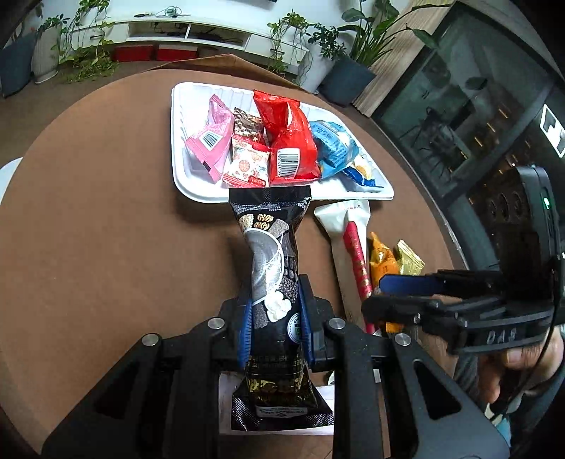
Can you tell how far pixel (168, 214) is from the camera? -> About 17.4 centimeters from the camera.
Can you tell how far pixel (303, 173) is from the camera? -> About 20.8 centimeters from the camera.
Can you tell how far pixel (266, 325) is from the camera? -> About 9.2 centimeters from the camera.
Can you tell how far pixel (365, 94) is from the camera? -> About 204.6 centimeters from the camera.
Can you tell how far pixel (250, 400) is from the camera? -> About 8.2 centimeters from the camera.
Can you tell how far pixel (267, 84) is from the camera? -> About 40.9 centimeters from the camera.
